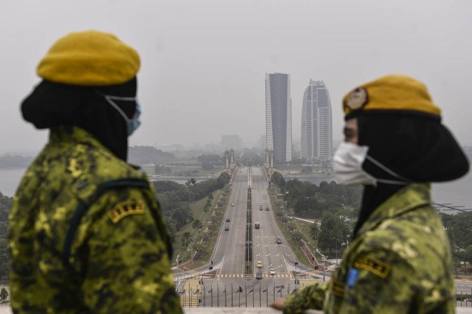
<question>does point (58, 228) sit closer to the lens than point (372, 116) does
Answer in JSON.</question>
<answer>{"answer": true}</answer>
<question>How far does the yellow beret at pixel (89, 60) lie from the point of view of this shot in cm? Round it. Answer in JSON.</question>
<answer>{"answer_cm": 111}</answer>
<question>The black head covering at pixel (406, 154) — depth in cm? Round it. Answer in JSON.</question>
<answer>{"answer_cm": 123}</answer>
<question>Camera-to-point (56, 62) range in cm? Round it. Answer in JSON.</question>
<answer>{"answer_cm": 111}</answer>
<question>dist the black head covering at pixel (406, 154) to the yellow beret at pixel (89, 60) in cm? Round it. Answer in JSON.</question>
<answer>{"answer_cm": 85}</answer>
